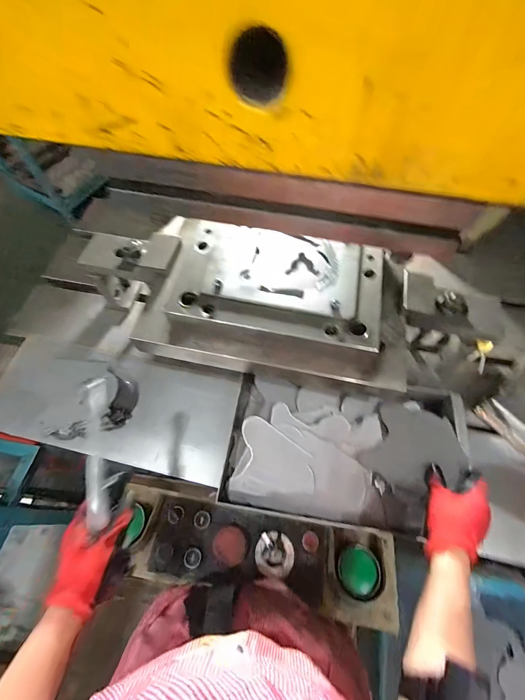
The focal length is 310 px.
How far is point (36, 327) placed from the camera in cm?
68.0

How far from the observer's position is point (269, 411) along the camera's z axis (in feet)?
1.85

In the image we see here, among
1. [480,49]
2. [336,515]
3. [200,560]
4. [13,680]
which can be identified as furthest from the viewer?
[200,560]

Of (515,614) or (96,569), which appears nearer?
(96,569)

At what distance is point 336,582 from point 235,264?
22.30 inches

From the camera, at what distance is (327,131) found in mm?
131

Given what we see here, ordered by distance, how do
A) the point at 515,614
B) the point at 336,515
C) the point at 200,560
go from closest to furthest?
the point at 336,515 < the point at 200,560 < the point at 515,614

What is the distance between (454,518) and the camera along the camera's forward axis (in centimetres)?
39.5

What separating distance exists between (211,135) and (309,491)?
0.50 m

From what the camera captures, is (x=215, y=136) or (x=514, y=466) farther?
(x=514, y=466)

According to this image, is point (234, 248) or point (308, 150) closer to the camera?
point (308, 150)

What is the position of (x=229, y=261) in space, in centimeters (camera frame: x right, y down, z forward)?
(-5.3, -14.4, 51.3)

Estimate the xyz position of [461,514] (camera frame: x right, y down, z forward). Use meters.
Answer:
(0.249, 0.206, 0.394)

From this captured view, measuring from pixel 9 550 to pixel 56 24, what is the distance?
1.54 metres

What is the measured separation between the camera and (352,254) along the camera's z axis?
524mm

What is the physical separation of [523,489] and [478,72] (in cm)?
68.6

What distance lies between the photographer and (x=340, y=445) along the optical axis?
522mm

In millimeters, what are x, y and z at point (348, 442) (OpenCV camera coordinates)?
(143, 153, 524)

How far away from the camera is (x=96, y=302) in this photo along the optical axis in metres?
0.72

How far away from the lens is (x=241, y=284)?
1.618 feet

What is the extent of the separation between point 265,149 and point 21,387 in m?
0.73

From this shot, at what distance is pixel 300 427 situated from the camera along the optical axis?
542 millimetres

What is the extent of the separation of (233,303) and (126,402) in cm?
30.0
